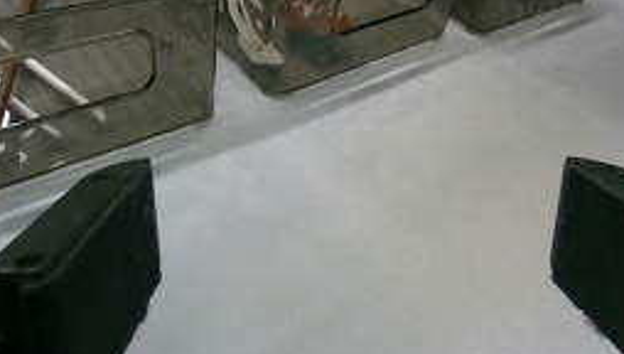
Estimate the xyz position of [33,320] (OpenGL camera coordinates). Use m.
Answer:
(-0.032, -0.016, -0.061)

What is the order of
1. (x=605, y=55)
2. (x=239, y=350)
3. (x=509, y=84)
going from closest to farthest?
(x=239, y=350) → (x=509, y=84) → (x=605, y=55)

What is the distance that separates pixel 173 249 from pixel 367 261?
0.262 feet

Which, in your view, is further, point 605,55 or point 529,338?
point 605,55

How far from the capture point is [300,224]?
0.770 ft

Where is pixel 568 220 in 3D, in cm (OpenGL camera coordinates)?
(4.6, -0.8, -9.5)

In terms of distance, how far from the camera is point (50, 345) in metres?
0.063

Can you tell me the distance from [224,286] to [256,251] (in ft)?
0.067

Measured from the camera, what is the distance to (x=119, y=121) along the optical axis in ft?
0.771

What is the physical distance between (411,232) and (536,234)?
0.203 feet

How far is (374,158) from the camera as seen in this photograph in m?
0.271

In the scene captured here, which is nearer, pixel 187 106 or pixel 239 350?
pixel 239 350

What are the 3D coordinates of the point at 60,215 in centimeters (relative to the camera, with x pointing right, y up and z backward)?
(-3.6, -0.5, -7.5)

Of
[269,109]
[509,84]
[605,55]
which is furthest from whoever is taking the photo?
[605,55]

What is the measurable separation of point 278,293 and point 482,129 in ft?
0.528

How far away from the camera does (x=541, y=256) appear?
0.242 metres

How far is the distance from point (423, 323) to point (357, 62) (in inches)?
6.51

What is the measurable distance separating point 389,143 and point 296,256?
0.296 feet

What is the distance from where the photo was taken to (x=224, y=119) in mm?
274

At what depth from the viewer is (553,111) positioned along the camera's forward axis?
0.324m

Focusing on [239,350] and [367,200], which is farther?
[367,200]

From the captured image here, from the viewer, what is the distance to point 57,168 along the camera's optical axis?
23.1cm

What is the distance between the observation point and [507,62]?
358 mm
